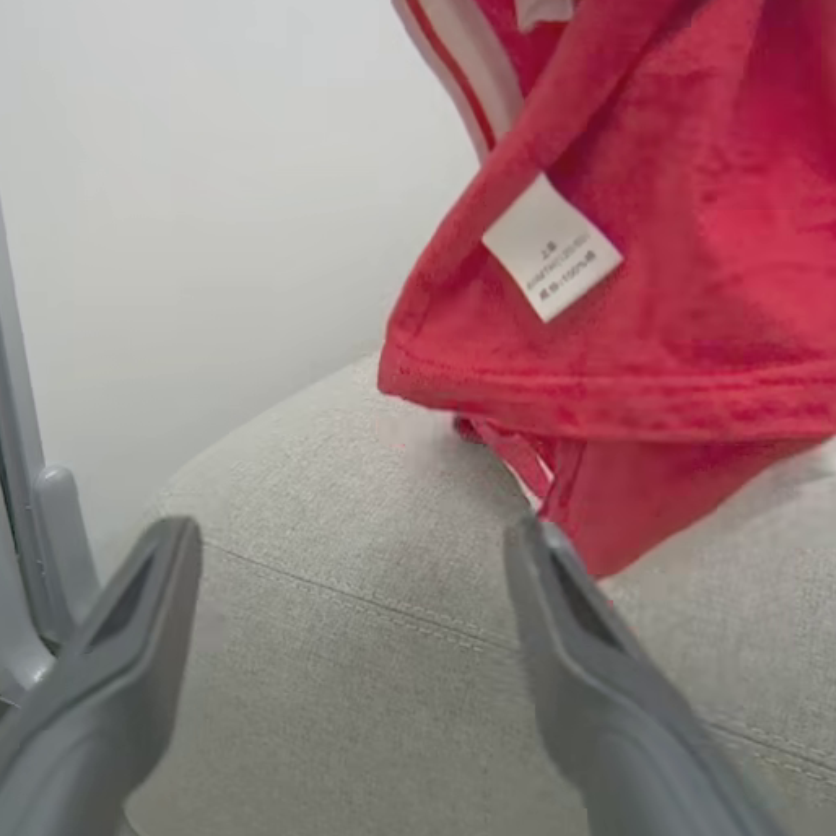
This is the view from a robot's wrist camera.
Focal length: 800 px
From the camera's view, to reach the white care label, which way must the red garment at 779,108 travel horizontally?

Left.

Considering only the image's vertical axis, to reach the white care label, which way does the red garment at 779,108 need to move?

Down.

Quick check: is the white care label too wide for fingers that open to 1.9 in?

No.

